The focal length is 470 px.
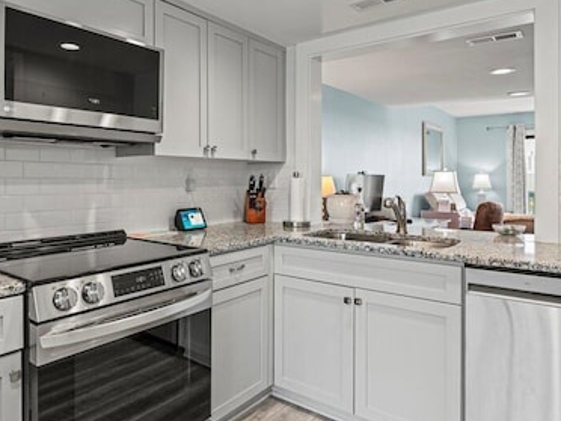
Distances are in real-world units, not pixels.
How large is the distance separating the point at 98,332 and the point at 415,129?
7412 mm

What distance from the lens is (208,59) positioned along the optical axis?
2659 mm

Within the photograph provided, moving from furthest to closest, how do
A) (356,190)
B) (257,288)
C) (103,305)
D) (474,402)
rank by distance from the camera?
(356,190) → (257,288) → (474,402) → (103,305)

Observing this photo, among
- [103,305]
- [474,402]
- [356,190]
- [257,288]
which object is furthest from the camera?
[356,190]

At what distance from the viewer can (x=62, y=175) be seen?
2202mm

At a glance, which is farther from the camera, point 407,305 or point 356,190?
point 356,190

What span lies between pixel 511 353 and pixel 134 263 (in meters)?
1.54

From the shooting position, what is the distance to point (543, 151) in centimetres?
249

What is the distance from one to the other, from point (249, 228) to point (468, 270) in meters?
1.36

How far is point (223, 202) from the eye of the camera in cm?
326

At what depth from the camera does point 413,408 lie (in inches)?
90.9

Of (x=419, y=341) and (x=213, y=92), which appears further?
(x=213, y=92)

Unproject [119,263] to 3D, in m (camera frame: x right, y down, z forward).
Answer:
(-0.61, 0.20, 1.73)

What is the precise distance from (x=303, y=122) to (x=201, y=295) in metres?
1.70

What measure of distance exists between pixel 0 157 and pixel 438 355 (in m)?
2.12

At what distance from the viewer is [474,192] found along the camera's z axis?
32.1ft

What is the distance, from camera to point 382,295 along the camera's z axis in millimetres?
2344

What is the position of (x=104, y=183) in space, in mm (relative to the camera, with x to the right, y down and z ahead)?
(-942, -146, 2421)

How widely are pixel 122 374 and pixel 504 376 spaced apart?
152 cm

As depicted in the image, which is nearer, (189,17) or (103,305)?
(103,305)

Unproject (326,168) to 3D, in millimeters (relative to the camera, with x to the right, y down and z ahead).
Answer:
(517, -507, 5626)

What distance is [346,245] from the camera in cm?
240

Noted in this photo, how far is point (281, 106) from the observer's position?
10.9 feet
